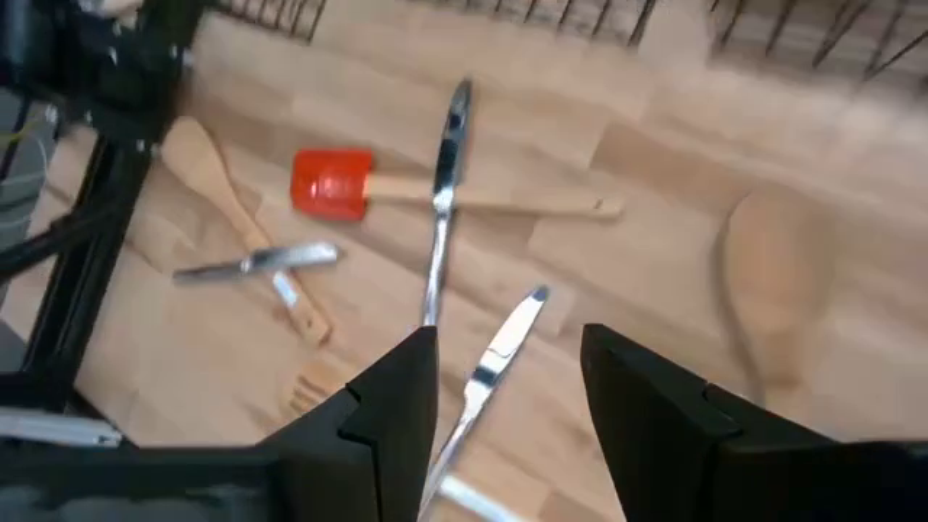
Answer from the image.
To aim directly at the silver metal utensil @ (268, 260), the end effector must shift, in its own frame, down.
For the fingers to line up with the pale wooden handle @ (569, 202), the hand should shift 60 mm right.
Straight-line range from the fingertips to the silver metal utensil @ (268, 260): 397 mm.
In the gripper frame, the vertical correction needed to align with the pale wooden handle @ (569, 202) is 26 mm down.
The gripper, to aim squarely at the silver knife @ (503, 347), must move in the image down.
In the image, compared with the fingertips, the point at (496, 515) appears lower.
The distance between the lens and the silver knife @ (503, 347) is 360 mm.
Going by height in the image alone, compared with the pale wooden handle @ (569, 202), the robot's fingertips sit lower.
